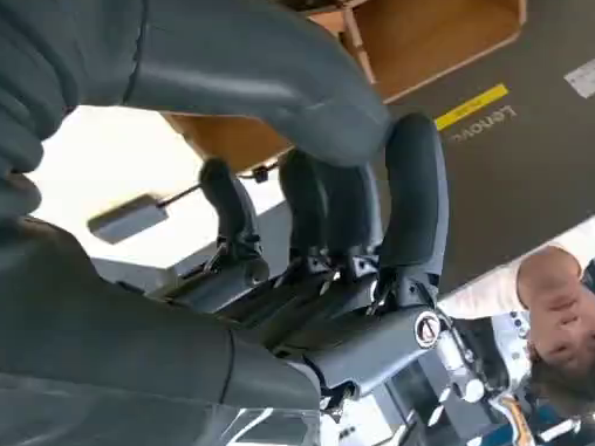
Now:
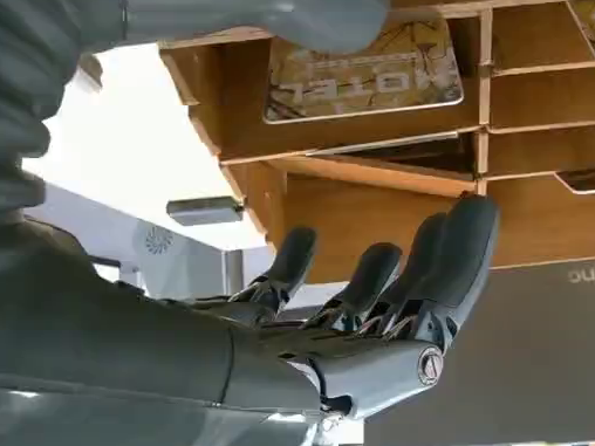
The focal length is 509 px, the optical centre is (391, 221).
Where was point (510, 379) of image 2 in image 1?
[455, 229]
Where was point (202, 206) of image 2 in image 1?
[119, 215]
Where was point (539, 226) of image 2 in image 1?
[415, 53]
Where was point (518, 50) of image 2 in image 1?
out of view
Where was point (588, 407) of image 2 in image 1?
[526, 222]
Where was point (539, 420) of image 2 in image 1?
[491, 249]
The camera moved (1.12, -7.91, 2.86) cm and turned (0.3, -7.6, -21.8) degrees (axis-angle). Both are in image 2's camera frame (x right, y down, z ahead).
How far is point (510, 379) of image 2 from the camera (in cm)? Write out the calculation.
Match in image 1: (455, 229)
Lens distortion: small
Without the rotation = (455, 229) rotated by (-0.3, 7.6, 21.8) degrees = (515, 269)
Disparity in y = 269 - 379 = -110 px
Pixels from centre = 269 - 221 = 48 px
Depth = (focal length * move down - pixels from centre * move ahead) / disparity = (509 * (-7.91) - 48 * 2.86) / (-110) = (-4026.19 - 137.28) / (-110) = -4163.47 / (-110) = 37.8 cm
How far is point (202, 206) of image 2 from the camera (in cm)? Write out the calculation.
Match in image 1: (119, 215)
Lens distortion: small
Without the rotation = (119, 215) rotated by (-0.3, 7.6, 21.8) degrees = (219, 135)
Disparity in y = 135 - 206 = -71 px
Pixels from centre = 135 - 221 = -86 px
Depth = (focal length * move down - pixels from centre * move ahead) / disparity = (509 * (-7.91) - (-86) * 2.86) / (-71) = (-4026.19 - (-245.96)) / (-71) = -3780.23 / (-71) = 53.2 cm
